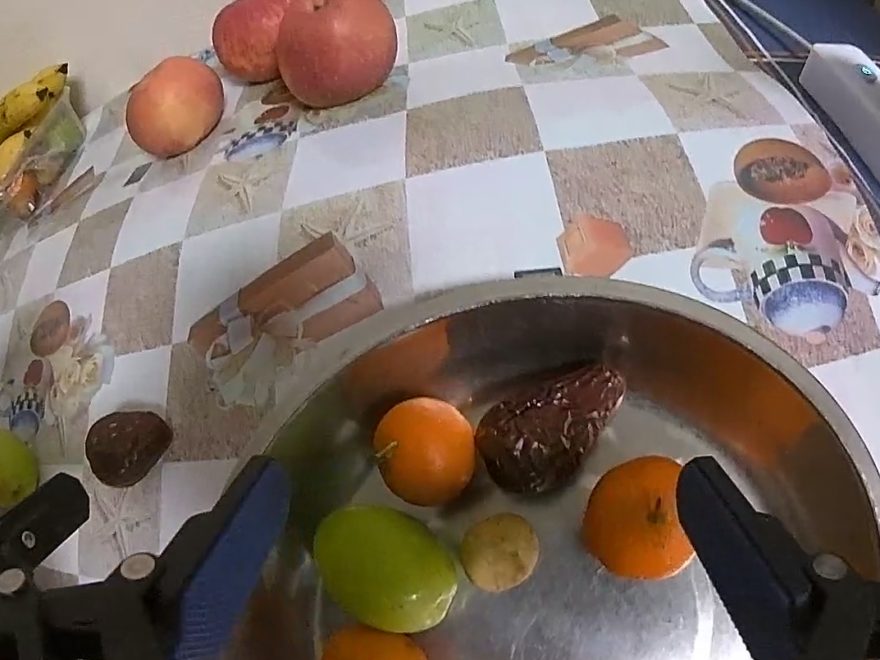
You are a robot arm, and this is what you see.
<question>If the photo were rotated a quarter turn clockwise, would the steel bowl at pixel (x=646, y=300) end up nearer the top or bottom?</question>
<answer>bottom</answer>
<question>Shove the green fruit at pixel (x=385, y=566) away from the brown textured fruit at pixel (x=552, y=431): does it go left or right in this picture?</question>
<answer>left</answer>
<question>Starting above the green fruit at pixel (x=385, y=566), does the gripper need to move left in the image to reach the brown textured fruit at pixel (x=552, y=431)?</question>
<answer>no</answer>
